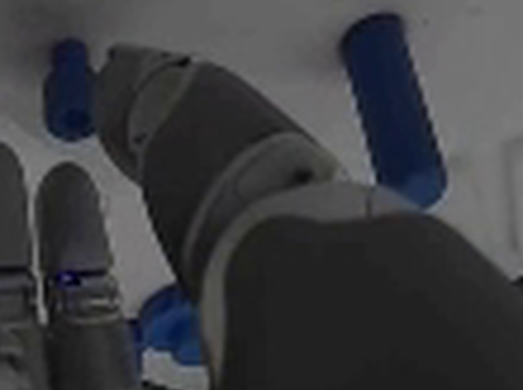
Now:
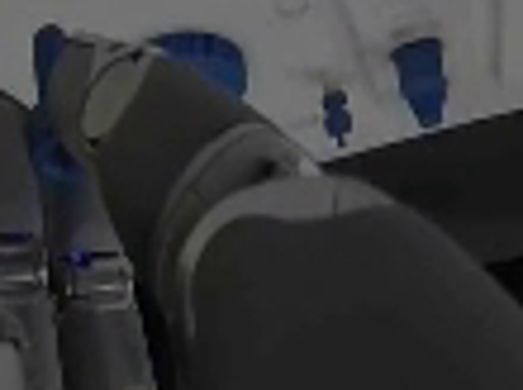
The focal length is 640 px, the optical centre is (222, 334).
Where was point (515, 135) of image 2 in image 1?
out of view
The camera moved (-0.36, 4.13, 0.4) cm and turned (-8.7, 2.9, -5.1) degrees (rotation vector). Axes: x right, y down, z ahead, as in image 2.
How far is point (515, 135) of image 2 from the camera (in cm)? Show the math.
Same point in image 1: out of view, so can't triangulate
Estimated depth ≈ 39.8 cm
